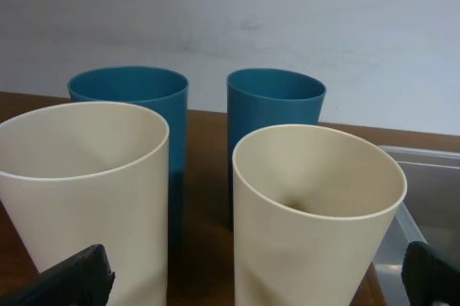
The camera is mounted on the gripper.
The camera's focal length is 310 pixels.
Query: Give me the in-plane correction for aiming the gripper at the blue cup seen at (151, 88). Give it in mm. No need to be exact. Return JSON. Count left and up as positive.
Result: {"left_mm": 100, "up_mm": 1}
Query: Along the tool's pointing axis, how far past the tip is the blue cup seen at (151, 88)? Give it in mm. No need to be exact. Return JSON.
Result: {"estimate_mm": 208}
